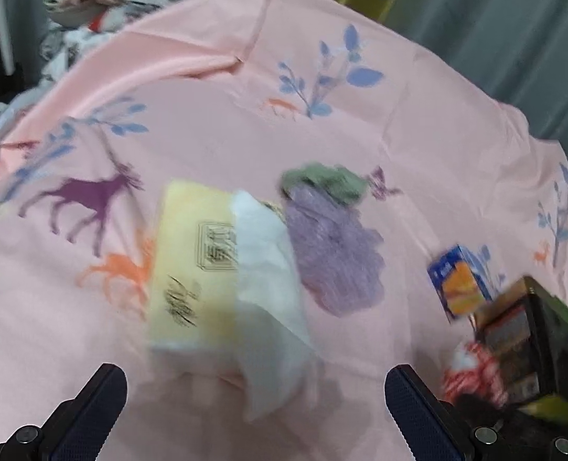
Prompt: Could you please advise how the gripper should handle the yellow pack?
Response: Grip the pack gently by its sides so that it isn't crushed and the white sheet sticking out isn't torn.

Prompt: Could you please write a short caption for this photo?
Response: A robot gripper hovers over small items scattered on a pink sheet printed with deer and plants.

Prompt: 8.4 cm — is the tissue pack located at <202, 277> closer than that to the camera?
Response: no

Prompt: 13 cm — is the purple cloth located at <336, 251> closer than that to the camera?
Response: no

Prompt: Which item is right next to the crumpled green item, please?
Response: The crumpled purple item

